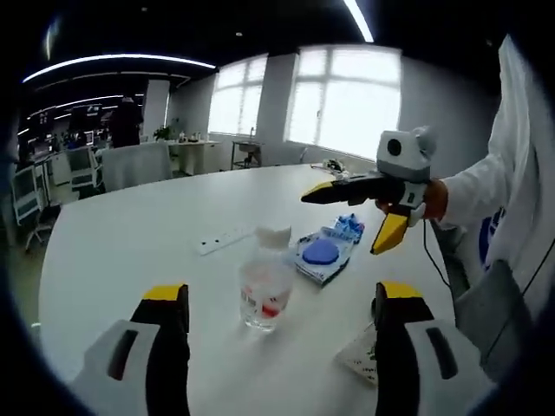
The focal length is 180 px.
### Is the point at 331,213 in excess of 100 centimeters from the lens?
nope

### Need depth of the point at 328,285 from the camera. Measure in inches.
13.1

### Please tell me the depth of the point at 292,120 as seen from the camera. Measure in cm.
277.1

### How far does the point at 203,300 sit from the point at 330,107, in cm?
276.9

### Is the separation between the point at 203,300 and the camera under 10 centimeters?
nope

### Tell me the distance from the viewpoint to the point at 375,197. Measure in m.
0.243

